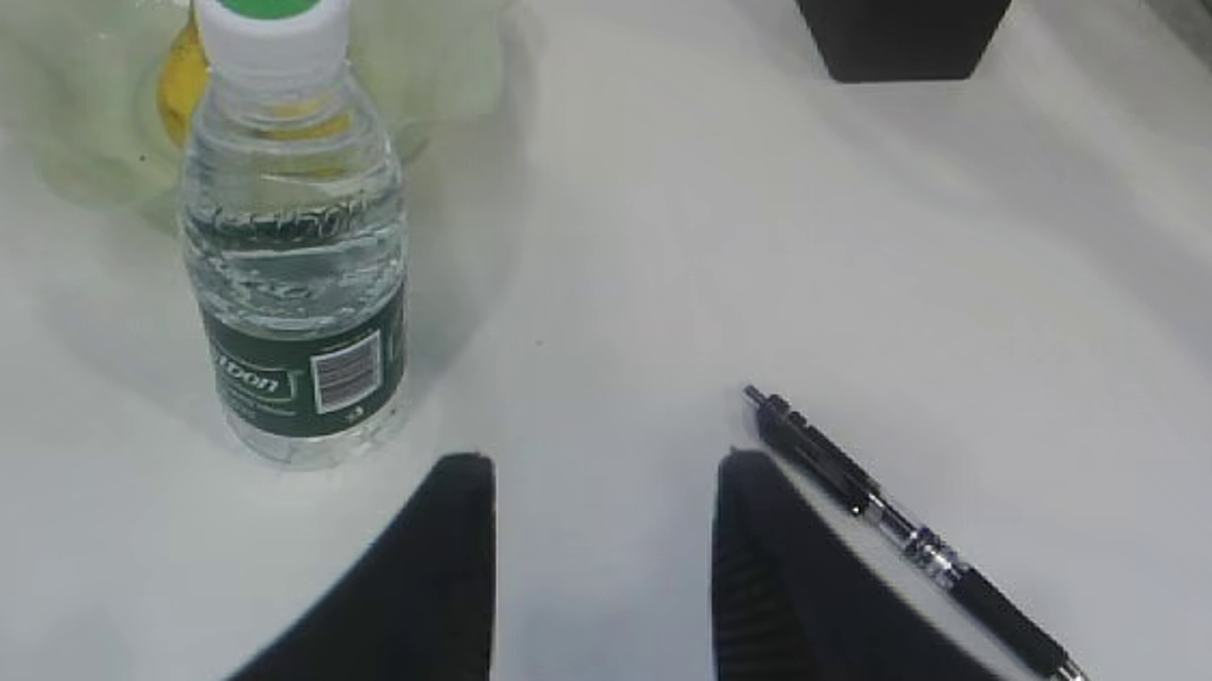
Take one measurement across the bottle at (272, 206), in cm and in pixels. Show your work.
Actual size ~ 5.4 cm
Edges: (182, 206), (402, 206)
Apparent size = 402 - 182 = 220 px
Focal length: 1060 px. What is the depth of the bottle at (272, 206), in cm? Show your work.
Distance from the camera = focal length * actual size / apparent size = 1060 * 5.4 / 220 = 26.0 cm
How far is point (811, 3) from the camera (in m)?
0.529
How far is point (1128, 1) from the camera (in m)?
0.587
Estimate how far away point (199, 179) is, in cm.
25.9
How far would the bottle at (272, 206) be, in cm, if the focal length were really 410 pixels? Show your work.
Distance from the camera = focal length * actual size / apparent size = 410 * 5.4 / 220 = 10.1 cm
